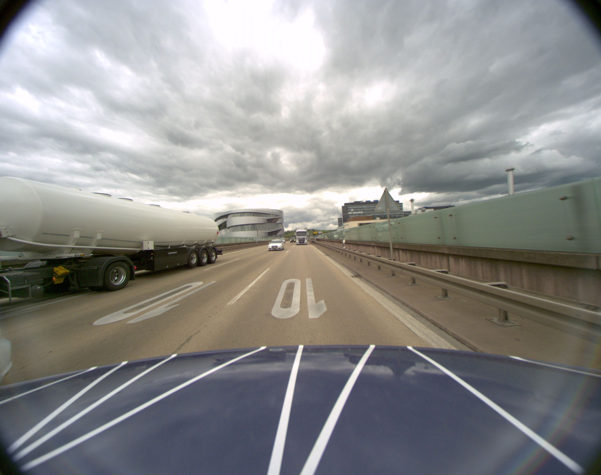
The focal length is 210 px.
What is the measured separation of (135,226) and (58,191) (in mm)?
2256

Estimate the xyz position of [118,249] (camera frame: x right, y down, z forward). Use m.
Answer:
(-6.69, 0.34, 7.70)

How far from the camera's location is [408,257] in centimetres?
786

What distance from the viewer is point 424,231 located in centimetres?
673

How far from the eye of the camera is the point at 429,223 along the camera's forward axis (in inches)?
253

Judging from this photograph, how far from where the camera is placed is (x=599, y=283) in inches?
108

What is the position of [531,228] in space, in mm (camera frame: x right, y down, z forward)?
(3922, -196, 3596)

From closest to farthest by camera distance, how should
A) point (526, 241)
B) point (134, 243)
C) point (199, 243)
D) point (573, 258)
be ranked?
point (573, 258), point (526, 241), point (134, 243), point (199, 243)

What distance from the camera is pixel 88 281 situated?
6.46 metres

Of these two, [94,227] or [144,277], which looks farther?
[144,277]

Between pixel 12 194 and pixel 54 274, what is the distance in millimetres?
2261

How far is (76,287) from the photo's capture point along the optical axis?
6461 mm

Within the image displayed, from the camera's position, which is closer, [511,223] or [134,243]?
[511,223]

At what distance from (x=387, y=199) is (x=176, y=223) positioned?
32.3 ft

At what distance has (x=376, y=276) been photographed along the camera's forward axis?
316 inches

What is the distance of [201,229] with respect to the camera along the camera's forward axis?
13030mm

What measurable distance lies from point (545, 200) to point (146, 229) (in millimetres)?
11500

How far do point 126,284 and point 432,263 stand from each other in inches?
402

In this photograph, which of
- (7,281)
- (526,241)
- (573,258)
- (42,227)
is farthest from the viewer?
(42,227)

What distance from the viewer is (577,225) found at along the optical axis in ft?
9.84

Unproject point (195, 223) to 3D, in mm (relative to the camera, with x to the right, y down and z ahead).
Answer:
(-6317, -970, 12559)

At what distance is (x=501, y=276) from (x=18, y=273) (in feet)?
39.9
